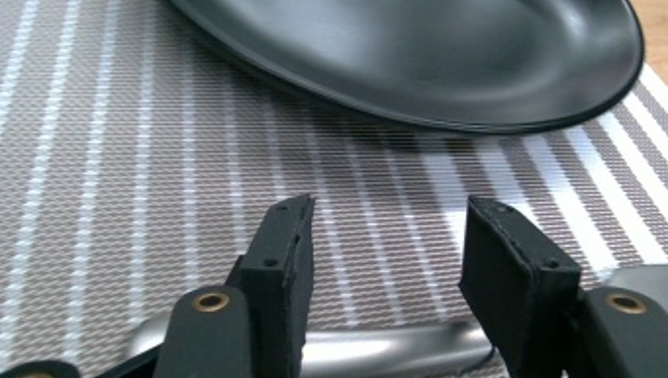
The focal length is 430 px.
Between the surface at (330, 263) and the surface at (249, 83), the one that lies farther from the camera is the surface at (249, 83).
The vector from the surface at (330, 263) to the surface at (277, 96) has a length of 6.6 centimeters.
The distance between the lens and the surface at (83, 141) is 12.6 centimeters.
The surface at (243, 236) has a depth from the camera of 11.7 centimeters.
From the surface at (192, 128) to the surface at (243, 236) it is 4.2 centimeters.
Looking at the surface at (524, 22) and the surface at (277, 96), the camera sits closer to the surface at (277, 96).
